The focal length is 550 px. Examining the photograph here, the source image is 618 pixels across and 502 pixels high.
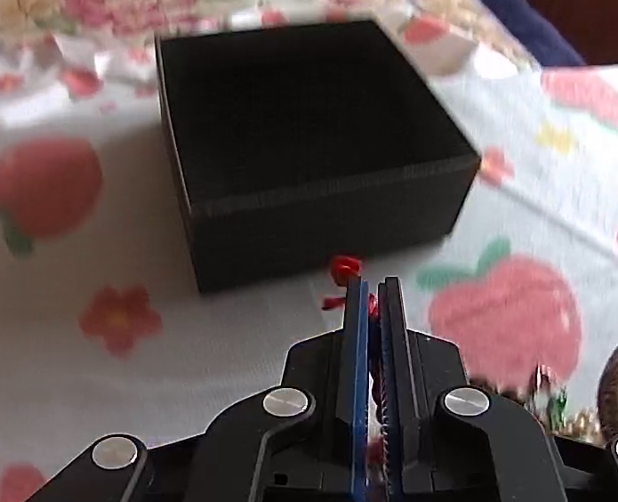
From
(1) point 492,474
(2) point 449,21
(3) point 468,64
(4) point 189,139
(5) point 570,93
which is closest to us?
(1) point 492,474

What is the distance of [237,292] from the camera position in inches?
9.57

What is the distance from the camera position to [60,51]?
77.4 cm

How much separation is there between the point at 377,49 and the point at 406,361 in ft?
0.778

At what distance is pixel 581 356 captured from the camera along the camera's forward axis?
23.2 centimetres

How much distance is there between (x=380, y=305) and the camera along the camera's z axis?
0.116 metres

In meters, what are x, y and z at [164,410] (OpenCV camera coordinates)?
(-0.058, 0.064, 0.207)

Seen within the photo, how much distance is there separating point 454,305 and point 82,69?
72.1cm

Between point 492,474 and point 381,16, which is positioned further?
point 381,16

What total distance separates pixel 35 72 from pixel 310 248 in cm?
72.6

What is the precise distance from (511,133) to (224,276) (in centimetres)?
21.0

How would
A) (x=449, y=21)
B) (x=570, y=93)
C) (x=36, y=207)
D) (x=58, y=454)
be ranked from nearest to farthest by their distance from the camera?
(x=58, y=454), (x=36, y=207), (x=570, y=93), (x=449, y=21)

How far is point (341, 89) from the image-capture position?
1.019ft

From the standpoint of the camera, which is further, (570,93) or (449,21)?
(449,21)

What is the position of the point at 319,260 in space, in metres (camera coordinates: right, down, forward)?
(0.005, 0.004, 0.244)

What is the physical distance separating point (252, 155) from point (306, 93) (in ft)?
0.171

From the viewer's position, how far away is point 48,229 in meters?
0.254

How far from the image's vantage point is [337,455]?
3.07 inches

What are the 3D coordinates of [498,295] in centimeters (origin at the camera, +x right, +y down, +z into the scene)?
(9.0, 2.3, 25.2)

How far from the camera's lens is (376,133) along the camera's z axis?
11.81 inches

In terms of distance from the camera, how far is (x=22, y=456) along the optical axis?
18.6 centimetres

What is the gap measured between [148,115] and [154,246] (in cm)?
9.8
